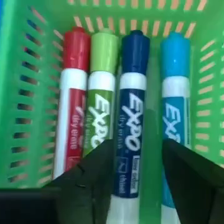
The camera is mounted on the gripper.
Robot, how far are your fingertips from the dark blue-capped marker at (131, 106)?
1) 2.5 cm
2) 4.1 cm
1
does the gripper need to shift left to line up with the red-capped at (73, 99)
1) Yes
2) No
1
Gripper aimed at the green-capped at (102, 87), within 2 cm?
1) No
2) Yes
1
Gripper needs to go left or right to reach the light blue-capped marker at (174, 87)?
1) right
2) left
1
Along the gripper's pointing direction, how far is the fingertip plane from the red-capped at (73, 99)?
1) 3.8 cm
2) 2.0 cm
2
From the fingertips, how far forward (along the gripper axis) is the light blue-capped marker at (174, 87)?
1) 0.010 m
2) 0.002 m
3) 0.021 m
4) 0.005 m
3
